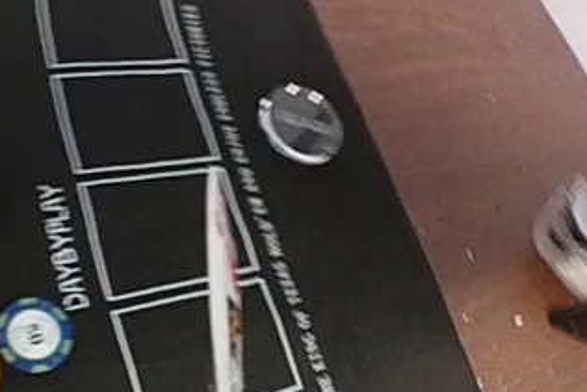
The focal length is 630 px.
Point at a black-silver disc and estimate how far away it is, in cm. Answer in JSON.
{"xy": [301, 125], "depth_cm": 43.9}
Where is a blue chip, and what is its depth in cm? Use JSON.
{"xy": [32, 329], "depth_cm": 30.6}
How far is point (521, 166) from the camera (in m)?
0.555
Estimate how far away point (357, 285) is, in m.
0.404
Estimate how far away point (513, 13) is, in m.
0.692
